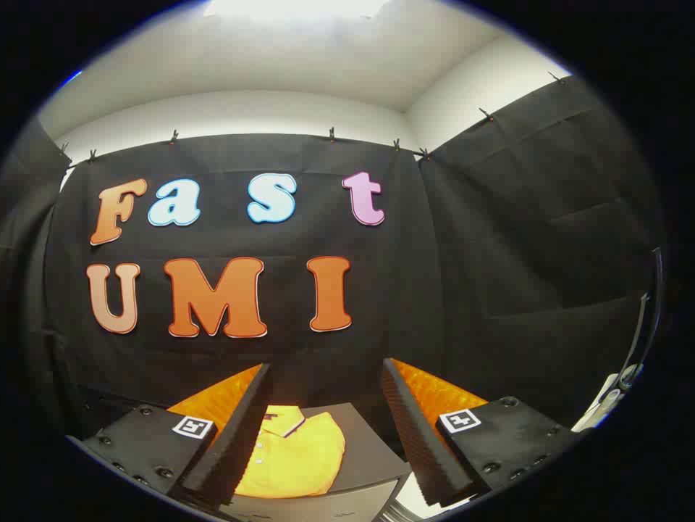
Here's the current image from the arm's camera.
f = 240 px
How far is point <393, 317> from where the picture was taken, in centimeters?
90.6 cm
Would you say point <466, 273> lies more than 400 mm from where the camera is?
Yes
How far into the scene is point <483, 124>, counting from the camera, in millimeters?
750 mm
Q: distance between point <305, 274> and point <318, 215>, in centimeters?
26.9 cm
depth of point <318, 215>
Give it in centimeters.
90.6 cm
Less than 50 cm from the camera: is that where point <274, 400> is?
No
